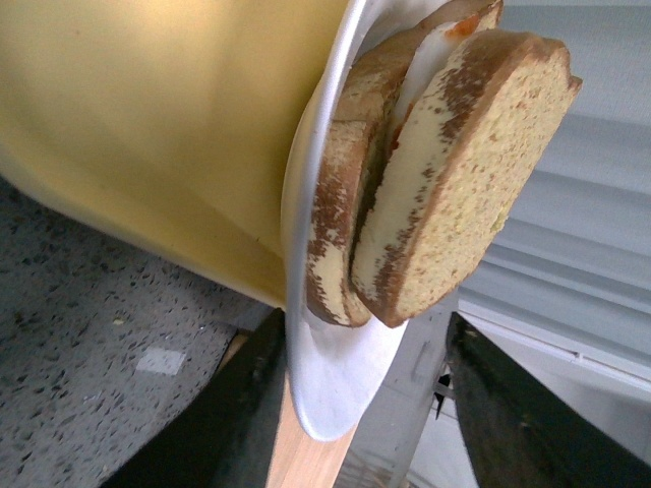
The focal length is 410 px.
<question>In this image, is the plate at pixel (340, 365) less than 10 centimetres from the tips of the fingers?</question>
<answer>Yes</answer>
<question>Measured only along the gripper's pointing direction, how far away from the fingertips is the slice at pixel (478, 131)?</question>
<answer>2.0 centimetres</answer>
<question>Shift needed to aim at the slice at pixel (478, 131), excluding any forward motion?</question>
<answer>Right 2.7 centimetres, up 4.3 centimetres</answer>
